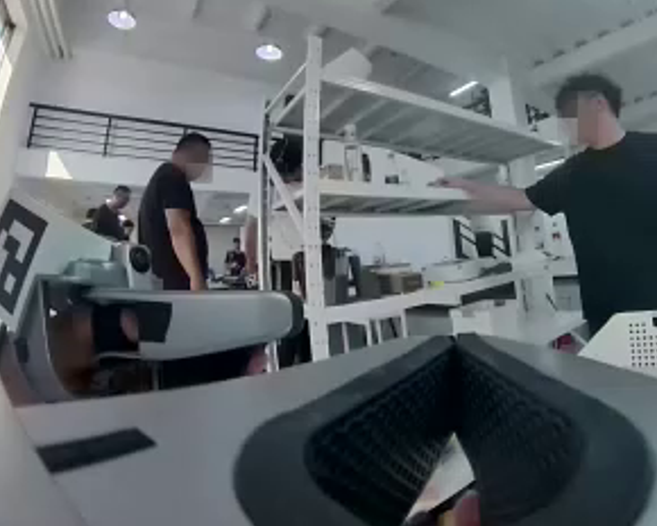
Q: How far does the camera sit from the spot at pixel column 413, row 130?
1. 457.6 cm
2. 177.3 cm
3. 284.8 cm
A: 2.
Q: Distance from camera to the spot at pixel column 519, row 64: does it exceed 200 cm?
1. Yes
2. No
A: 1.
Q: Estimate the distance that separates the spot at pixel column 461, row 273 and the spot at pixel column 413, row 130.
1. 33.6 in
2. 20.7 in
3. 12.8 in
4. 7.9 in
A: 1.
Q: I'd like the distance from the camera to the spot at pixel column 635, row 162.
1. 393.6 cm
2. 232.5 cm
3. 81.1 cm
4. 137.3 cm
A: 3.
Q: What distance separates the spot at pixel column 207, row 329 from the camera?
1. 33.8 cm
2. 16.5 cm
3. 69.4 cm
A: 2.
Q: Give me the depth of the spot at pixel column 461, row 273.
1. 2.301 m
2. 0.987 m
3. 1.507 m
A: 3.
